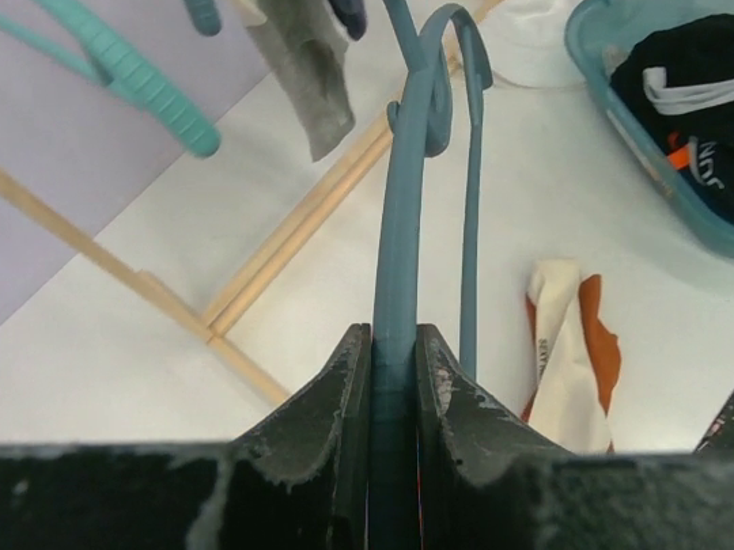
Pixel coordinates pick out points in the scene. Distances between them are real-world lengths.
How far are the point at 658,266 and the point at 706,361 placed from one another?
0.103 m

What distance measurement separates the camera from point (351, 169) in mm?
698

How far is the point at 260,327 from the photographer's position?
0.659 meters

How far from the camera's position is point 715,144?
0.524 metres

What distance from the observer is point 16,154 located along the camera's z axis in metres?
0.658

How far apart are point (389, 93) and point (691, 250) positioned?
1.364 feet

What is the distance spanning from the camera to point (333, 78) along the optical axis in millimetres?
453

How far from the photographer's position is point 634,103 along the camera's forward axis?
0.599m

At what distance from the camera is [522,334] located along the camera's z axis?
22.77 inches

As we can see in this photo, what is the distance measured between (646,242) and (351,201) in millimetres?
332

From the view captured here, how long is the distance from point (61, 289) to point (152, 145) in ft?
0.702

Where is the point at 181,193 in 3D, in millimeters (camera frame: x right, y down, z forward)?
(-241, -107, 779)

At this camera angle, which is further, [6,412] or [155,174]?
[155,174]

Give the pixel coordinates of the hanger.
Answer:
(401, 203)

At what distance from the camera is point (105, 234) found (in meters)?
0.779

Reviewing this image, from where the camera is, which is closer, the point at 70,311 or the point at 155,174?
the point at 70,311

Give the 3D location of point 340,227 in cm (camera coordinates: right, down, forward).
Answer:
(-3.0, -5.6, 69.1)

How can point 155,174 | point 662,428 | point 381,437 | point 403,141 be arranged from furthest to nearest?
point 155,174
point 662,428
point 403,141
point 381,437
